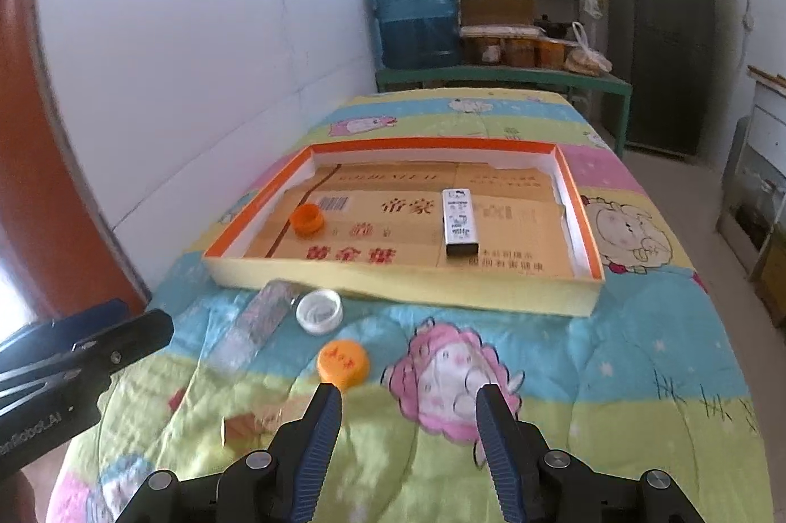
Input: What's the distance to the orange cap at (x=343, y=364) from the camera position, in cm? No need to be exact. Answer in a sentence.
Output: The distance from the camera to the orange cap at (x=343, y=364) is 19 cm.
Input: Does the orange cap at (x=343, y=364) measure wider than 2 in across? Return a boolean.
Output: False
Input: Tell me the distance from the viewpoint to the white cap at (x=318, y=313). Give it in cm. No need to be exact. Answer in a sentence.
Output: In camera coordinates, the white cap at (x=318, y=313) has a depth of 23 cm.
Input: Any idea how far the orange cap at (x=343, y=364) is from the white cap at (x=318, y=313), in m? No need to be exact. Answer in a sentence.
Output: A string stretched from the orange cap at (x=343, y=364) to the white cap at (x=318, y=313) would measure 0.05 m.
